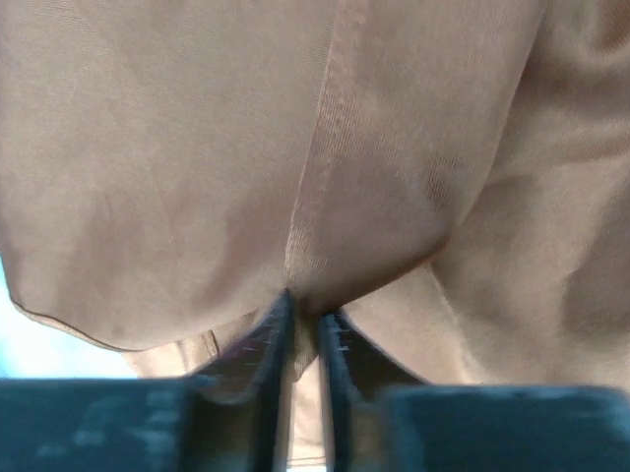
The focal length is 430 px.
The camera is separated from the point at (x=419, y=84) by 10.3 cm.
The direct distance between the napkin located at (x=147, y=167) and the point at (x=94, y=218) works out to 4.7 cm.
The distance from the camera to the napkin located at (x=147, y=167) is 16.5 cm.
